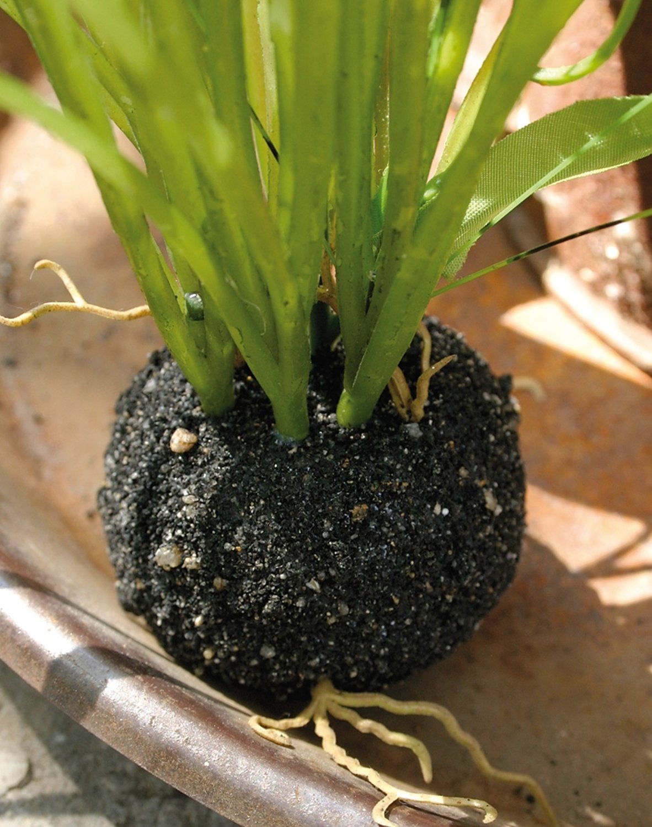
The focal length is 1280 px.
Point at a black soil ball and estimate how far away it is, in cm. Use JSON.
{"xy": [317, 526], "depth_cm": 27.1}
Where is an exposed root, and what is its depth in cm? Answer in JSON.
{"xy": [422, 383], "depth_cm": 27.9}
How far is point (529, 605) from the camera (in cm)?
34.6
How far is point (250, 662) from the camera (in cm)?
28.3
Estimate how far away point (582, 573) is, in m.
0.354
